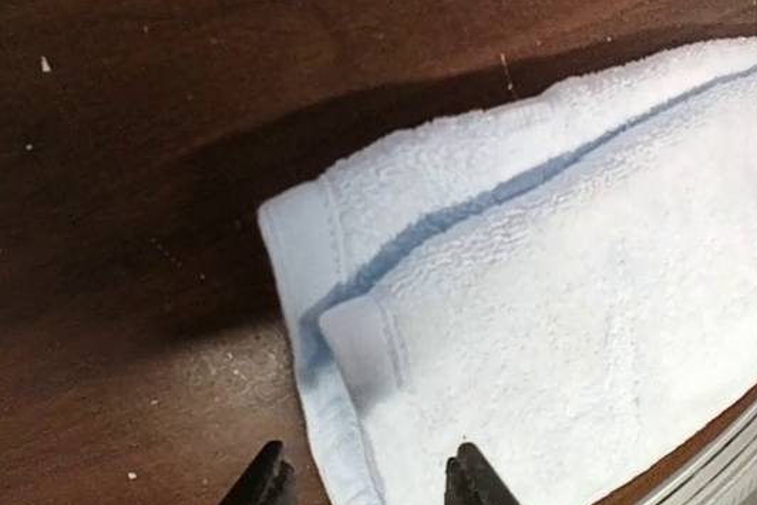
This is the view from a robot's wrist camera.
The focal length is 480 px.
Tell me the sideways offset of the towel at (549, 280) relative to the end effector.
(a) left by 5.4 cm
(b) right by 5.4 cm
b
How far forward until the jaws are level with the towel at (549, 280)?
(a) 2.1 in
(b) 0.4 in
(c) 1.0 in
a
